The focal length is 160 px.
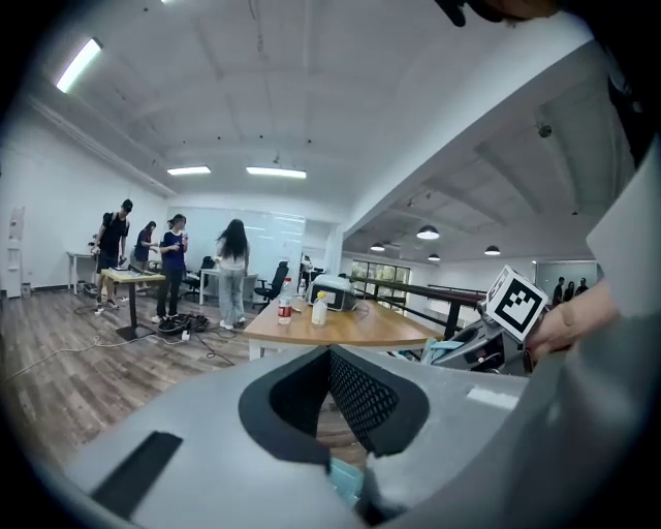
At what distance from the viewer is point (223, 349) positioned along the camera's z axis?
1.461 m

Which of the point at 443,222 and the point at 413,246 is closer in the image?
the point at 443,222

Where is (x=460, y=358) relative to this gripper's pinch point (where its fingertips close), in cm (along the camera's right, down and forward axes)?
(18.1, 8.0, 5.8)

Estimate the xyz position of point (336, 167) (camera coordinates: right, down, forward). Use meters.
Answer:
(0.161, -2.505, 3.592)

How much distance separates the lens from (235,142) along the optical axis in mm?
2744

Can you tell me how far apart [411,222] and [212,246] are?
6.927 m

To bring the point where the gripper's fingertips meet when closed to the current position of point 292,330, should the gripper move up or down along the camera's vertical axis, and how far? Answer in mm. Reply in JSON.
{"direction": "down", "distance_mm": 241}

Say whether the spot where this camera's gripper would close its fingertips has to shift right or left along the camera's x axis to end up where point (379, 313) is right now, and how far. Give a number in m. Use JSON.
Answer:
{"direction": "right", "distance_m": 0.372}

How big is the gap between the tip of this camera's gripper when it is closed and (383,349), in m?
0.702

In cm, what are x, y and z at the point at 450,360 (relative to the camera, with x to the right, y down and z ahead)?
(18.1, 14.1, 17.8)

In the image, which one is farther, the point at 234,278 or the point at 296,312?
the point at 234,278

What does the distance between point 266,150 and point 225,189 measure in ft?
5.726

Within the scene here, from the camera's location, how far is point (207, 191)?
356.1cm

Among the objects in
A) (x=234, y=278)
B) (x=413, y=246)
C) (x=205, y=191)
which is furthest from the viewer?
(x=413, y=246)

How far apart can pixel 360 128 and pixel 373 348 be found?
11.250 feet

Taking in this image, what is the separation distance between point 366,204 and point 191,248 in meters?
4.529

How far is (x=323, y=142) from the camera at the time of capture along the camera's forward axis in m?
2.802

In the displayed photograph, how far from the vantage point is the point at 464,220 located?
180.47 inches

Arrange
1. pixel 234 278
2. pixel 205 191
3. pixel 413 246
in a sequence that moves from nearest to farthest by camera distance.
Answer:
pixel 234 278 < pixel 205 191 < pixel 413 246

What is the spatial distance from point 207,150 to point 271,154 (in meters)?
1.650

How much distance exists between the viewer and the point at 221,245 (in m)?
1.996

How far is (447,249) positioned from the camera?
6.324 meters

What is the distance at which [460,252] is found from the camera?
5.795 meters

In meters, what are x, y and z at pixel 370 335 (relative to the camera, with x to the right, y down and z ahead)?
(0.196, 0.337, 0.711)

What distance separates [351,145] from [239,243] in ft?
9.623

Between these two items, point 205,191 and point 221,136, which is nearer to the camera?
point 221,136

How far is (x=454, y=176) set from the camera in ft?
9.529
